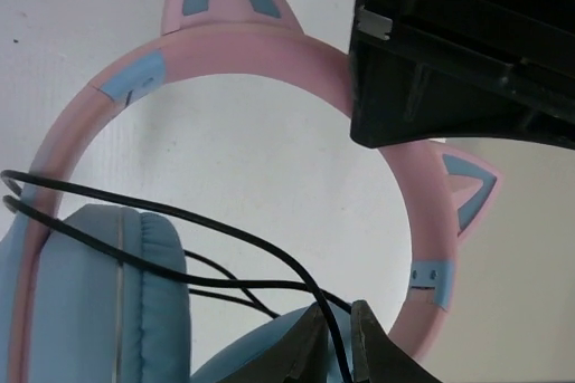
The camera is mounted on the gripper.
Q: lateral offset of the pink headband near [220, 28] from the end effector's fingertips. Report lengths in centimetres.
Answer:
4.3 cm left.
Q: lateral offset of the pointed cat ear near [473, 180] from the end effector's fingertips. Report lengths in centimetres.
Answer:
6.3 cm right.
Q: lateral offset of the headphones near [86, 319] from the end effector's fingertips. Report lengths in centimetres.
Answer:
7.1 cm left.
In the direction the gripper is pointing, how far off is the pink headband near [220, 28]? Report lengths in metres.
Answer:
0.085 m.
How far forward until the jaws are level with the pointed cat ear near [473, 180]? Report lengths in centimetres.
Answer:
8.4 cm.
